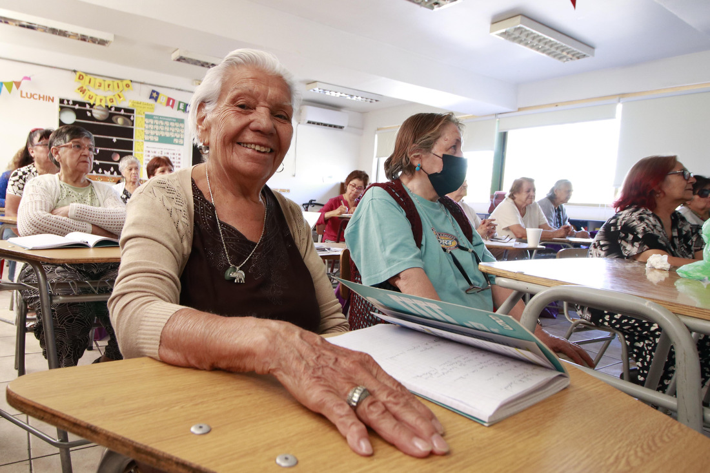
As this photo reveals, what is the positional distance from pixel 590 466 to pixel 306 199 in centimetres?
961

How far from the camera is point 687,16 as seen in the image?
13.7 feet

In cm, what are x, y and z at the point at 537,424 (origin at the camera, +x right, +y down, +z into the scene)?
(19, 19, 47)

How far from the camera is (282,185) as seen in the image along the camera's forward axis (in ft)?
31.0

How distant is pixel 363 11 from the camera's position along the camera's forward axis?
4.96 meters

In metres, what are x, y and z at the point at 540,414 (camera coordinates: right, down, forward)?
(0.20, 0.19, 0.49)

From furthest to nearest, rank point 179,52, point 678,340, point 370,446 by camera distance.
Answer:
point 179,52 → point 678,340 → point 370,446

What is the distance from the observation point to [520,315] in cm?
148

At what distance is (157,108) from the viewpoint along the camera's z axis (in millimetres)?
7602

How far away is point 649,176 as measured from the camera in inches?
95.7

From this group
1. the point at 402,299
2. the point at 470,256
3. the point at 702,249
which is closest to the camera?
the point at 402,299

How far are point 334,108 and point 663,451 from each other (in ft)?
32.5

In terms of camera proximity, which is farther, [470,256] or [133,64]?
[133,64]

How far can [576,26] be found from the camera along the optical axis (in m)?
5.02

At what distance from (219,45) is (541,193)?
542cm

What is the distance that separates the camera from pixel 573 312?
18.0 feet

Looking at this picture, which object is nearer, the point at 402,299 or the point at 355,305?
the point at 402,299

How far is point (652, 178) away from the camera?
2.41 meters

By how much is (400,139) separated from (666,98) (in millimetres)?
5863

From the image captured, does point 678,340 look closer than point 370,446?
No

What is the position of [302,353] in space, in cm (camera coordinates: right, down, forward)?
(-6, 13, 50)

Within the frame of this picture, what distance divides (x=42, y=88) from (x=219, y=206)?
24.3ft

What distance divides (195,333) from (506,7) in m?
5.12
